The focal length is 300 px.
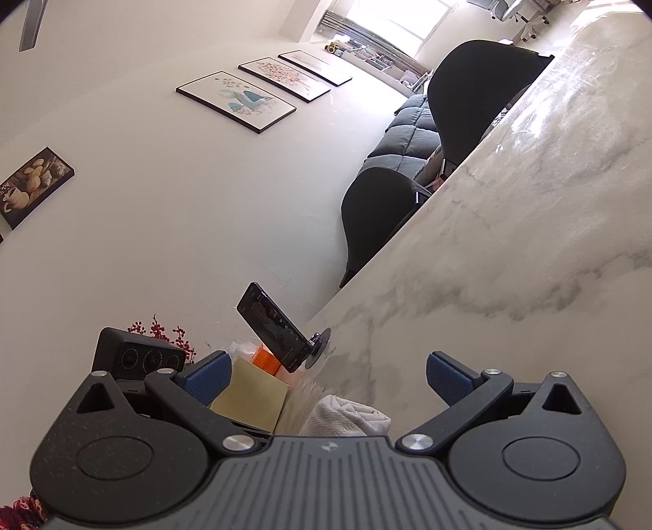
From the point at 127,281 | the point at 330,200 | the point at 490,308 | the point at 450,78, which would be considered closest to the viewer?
the point at 490,308

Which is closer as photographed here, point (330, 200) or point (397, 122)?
point (330, 200)

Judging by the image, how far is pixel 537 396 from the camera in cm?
6.4

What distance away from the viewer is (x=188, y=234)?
112.0cm

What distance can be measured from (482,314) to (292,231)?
1224 mm

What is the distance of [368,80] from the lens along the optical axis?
9.924 ft

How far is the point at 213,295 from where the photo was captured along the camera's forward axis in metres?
1.052

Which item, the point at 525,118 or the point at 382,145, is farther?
the point at 382,145

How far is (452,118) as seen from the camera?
0.854 meters

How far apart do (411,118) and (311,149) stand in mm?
1152

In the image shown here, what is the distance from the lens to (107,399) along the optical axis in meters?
0.066

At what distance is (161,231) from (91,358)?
0.564 metres

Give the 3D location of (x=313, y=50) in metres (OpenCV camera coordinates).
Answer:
(-0.190, -2.801, 2.896)

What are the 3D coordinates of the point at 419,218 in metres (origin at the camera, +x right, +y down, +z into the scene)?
(0.138, -0.098, 0.447)

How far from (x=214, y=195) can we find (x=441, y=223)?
1167mm

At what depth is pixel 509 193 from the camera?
0.760 ft

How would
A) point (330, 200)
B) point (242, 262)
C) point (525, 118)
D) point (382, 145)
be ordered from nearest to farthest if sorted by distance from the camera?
point (525, 118) < point (242, 262) < point (330, 200) < point (382, 145)

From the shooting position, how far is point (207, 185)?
4.178 feet

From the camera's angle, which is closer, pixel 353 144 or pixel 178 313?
pixel 178 313

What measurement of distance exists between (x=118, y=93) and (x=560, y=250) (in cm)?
220.4

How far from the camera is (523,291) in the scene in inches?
6.44

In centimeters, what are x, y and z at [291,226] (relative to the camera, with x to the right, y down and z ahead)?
(-16.9, -25.9, 137.9)

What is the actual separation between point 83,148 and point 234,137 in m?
0.857
